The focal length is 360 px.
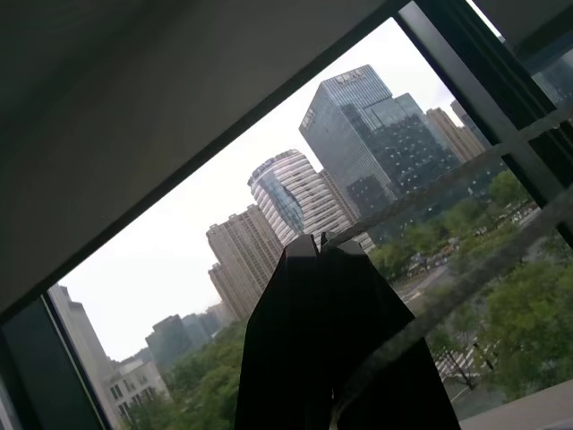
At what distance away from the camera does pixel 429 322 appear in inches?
2.68

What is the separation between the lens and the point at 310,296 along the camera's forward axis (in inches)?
2.80

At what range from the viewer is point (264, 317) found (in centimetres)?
6.9

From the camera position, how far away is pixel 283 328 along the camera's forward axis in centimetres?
6.4

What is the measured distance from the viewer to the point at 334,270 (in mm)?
78

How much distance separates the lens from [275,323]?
0.066 meters

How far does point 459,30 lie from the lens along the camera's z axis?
76.9cm

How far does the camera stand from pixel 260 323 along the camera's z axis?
0.069 meters
